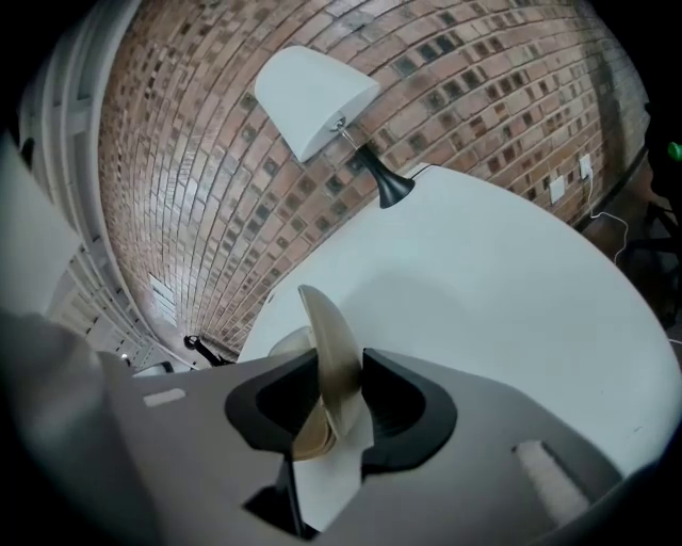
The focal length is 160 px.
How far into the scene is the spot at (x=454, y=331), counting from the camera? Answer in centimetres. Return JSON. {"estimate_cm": 11}
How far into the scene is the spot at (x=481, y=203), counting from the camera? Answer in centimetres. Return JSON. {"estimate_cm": 15}
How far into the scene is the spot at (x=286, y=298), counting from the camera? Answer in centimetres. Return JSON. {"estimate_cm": 49}
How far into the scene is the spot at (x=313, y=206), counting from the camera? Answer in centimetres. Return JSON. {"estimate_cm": 48}
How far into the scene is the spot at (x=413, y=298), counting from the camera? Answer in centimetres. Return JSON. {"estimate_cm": 16}
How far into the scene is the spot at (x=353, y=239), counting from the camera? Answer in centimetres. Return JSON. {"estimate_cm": 38}
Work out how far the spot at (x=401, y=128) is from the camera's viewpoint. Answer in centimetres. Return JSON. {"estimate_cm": 32}
